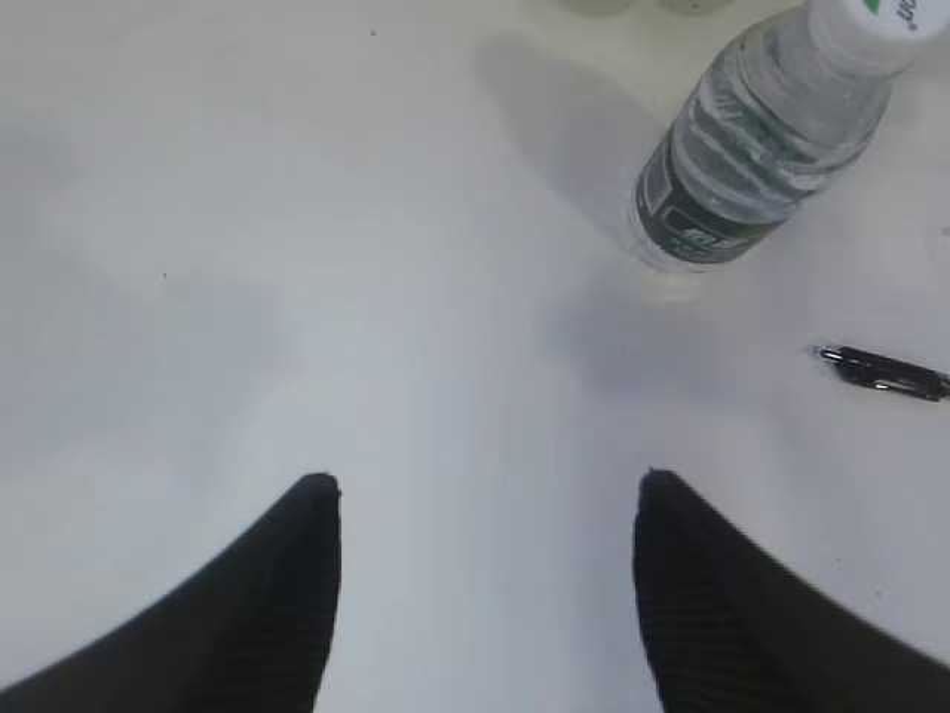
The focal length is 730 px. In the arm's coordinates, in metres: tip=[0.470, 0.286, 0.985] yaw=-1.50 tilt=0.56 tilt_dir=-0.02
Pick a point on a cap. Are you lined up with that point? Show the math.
Cap: at (876, 37)
Where the gripper would land: (455, 490)
Gap right in the image ≈ 0.100 m
Gap up in the image ≈ 0.117 m
Image right, in the arm's axes = (cos(yaw), sin(yaw)) = (cos(-1.50), sin(-1.50)) = (0.071, -0.997)
Image up, in the arm's axes = (-sin(yaw), cos(yaw)) = (0.997, 0.071)
Move = gap right · image right + gap up · image up = 0.100 · (0.071, -0.997) + 0.117 · (0.997, 0.071) = (0.124, -0.091) m
Goal = tip + move = (0.470, 0.286) + (0.124, -0.091) = (0.594, 0.195) m
Length of the move = √(0.124² + (-0.091)²) = 0.154 m
Lined up (within 0.02 m)? 0.154 ≥ 0.02, so no
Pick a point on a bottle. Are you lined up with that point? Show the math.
Bottle: at (787, 107)
Where the gripper would land: (455, 490)
Gap right in the image ≈ 0.095 m
Gap up in the image ≈ 0.118 m
Image right, in the arm's axes = (cos(yaw), sin(yaw)) = (cos(-1.50), sin(-1.50)) = (0.071, -0.997)
Image up, in the arm's axes = (-sin(yaw), cos(yaw)) = (0.997, 0.071)
Move = gap right · image right + gap up · image up = 0.095 · (0.071, -0.997) + 0.118 · (0.997, 0.071) = (0.124, -0.086) m
Goal = tip + move = (0.470, 0.286) + (0.124, -0.086) = (0.594, 0.200) m
Length of the move = √(0.124² + (-0.086)²) = 0.151 m
Lined up (within 0.02 m)? 0.151 ≥ 0.02, so no
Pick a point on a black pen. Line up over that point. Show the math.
Black pen: at (866, 370)
Where the gripper would land: (455, 490)
Gap right in the image ≈ 0.189 m
Gap up in the image ≈ 0.058 m
Image right, in the arm's axes = (cos(yaw), sin(yaw)) = (cos(-1.50), sin(-1.50)) = (0.071, -0.997)
Image up, in the arm's axes = (-sin(yaw), cos(yaw)) = (0.997, 0.071)
Move = gap right · image right + gap up · image up = 0.189 · (0.071, -0.997) + 0.058 · (0.997, 0.071) = (0.071, -0.184) m
Goal = tip + move = (0.470, 0.286) + (0.071, -0.184) = (0.541, 0.102) m
Length of the move = √(0.071² + (-0.184)²) = 0.197 m
Lined up before moving (within 0.02 m)? 0.197 ≥ 0.02, so no
